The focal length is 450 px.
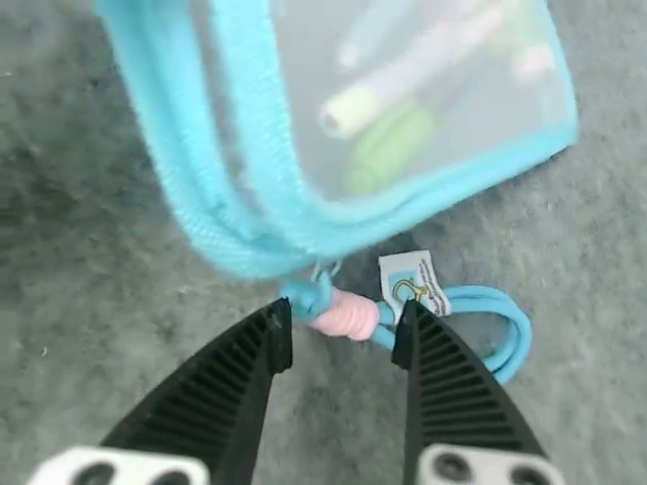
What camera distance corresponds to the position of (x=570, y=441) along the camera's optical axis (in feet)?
0.69

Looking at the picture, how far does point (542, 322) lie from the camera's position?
0.701 ft

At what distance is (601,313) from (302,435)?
15.8 cm

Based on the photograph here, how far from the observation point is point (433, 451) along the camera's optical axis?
7.6 centimetres

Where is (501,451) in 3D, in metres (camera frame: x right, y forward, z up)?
(0.029, 0.079, -0.036)

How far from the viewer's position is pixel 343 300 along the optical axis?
0.513ft

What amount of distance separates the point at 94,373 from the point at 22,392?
0.02m

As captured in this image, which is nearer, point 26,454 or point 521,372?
point 26,454

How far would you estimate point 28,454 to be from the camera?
0.14 metres

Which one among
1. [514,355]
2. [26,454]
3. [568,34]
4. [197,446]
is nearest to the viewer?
[197,446]

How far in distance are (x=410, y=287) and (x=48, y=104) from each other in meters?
0.15

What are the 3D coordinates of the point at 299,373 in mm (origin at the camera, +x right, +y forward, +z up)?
(-13, 173, -50)

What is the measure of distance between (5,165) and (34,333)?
2.25 inches

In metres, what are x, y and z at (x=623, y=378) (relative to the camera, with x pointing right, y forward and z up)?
(0.142, 0.224, -0.066)

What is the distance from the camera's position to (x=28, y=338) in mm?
147

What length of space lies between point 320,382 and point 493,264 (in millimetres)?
96

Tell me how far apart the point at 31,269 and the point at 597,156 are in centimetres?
26.1

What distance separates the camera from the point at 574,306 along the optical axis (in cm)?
22.1

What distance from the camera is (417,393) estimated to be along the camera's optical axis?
0.09 m

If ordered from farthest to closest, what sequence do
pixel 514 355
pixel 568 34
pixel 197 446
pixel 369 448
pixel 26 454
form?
pixel 568 34, pixel 514 355, pixel 369 448, pixel 26 454, pixel 197 446

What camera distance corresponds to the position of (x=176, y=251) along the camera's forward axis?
0.542 ft

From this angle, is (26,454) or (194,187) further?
(26,454)

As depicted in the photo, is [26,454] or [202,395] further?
[26,454]
